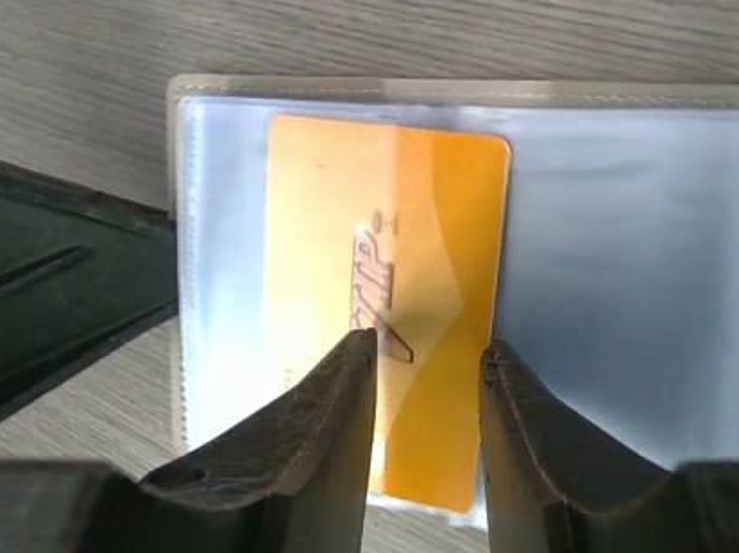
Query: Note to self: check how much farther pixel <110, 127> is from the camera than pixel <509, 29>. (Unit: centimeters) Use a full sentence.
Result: The additional distance from the camera to pixel <110, 127>, beyond pixel <509, 29>, is 6.8 centimetres.
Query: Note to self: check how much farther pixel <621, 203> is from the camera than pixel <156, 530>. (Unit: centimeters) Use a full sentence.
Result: The additional distance from the camera to pixel <621, 203>, beyond pixel <156, 530>, is 8.8 centimetres.
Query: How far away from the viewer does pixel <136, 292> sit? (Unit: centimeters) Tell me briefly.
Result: By my estimate, pixel <136, 292> is 17.4 centimetres from the camera.
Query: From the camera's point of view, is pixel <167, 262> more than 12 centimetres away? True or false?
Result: true
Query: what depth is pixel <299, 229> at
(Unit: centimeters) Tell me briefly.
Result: Pixel <299, 229> appears at a camera distance of 16.4 centimetres.
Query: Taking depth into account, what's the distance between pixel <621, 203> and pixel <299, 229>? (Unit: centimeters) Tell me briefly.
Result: Between pixel <621, 203> and pixel <299, 229>, the distance is 7.2 centimetres.
